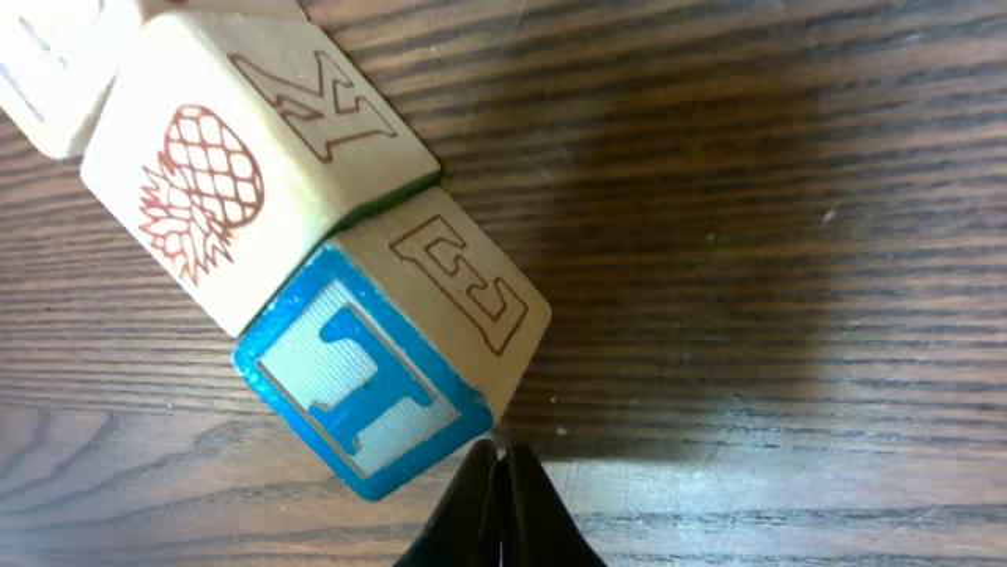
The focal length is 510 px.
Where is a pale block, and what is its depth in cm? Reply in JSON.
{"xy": [254, 148], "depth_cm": 6.2}
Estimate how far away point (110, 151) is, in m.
0.07
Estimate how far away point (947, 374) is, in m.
0.07
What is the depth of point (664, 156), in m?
0.07
